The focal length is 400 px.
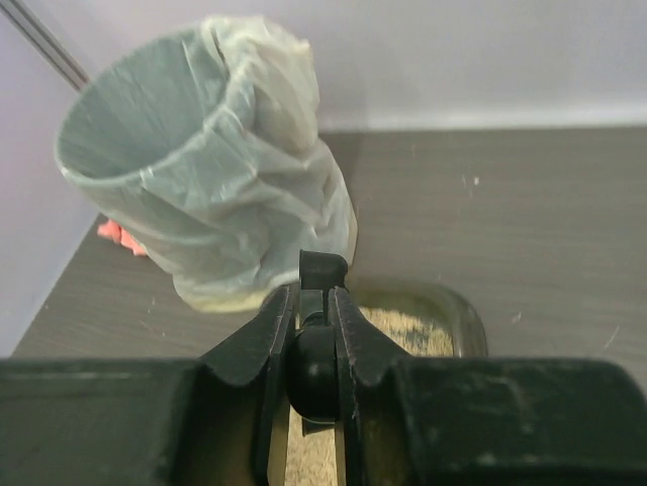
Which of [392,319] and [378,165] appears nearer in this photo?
[392,319]

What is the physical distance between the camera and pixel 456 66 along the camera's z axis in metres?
0.570

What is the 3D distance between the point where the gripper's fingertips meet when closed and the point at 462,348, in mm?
272

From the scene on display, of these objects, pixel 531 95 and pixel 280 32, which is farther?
pixel 531 95

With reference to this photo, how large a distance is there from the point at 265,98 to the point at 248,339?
1.178 ft

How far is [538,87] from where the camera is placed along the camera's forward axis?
56.3cm

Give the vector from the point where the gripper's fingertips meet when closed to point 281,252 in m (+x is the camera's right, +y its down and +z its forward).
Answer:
(-0.046, -0.011, 0.380)

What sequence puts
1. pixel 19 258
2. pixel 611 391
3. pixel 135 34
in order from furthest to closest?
pixel 19 258
pixel 135 34
pixel 611 391

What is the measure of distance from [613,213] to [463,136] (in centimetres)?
23.2

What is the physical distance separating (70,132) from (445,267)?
18.90 inches

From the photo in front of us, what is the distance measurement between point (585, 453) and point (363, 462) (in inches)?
1.58

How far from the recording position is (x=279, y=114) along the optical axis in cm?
43.1

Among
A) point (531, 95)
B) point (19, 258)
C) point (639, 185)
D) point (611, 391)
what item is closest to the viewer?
point (611, 391)

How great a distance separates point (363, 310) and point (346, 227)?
4.60 inches

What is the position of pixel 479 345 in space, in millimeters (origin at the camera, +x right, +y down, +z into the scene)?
(160, 97, 390)

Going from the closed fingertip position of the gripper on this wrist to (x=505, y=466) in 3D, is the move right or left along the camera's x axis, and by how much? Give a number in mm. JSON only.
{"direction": "right", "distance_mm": 16}

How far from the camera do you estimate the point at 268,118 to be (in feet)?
1.376

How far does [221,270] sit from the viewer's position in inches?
20.57

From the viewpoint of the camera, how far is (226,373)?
0.235 feet

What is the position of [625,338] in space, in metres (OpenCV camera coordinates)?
(0.322, 0.095, 0.412)

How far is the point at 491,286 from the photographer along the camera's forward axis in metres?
0.484

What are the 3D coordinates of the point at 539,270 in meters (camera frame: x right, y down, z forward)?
(0.267, 0.028, 0.476)

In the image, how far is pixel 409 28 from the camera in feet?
1.774

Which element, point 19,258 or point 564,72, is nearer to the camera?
point 564,72

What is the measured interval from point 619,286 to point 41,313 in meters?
0.874

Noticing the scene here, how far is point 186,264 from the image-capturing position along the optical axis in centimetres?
49.9

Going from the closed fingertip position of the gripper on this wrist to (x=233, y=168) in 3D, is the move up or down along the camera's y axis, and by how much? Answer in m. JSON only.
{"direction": "up", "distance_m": 0.093}
